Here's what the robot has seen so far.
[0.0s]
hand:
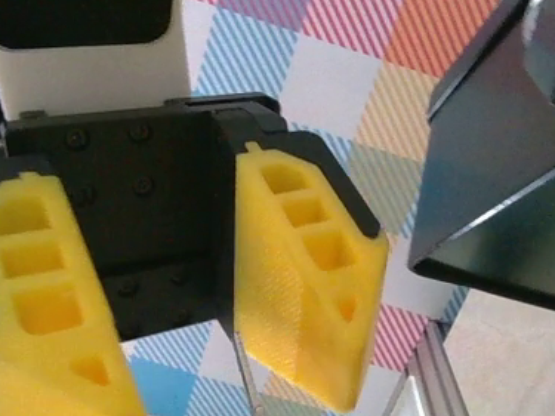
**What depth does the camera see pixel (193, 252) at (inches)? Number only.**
6.8

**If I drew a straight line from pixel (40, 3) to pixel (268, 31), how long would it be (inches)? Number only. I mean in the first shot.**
19.3

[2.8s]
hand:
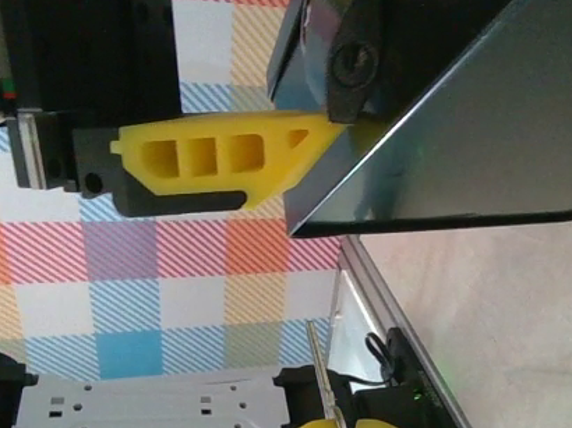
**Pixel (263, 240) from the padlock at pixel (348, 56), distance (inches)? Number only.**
24.4

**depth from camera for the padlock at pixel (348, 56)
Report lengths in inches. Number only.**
5.3

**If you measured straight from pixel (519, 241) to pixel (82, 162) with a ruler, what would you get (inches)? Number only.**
11.6

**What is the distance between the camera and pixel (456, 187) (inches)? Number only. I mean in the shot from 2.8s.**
7.7

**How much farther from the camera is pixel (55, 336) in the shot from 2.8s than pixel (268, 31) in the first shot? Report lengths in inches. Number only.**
6.3

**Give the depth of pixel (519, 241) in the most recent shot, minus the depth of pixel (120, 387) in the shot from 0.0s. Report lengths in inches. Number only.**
10.6

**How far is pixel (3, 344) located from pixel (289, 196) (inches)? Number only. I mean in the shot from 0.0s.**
2.7

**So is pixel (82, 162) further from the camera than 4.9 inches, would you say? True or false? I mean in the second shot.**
True.

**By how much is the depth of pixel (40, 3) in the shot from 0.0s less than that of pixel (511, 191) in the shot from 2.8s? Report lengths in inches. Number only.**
3.2

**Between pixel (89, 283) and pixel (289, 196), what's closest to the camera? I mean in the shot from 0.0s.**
pixel (89, 283)

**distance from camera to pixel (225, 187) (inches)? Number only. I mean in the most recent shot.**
6.2

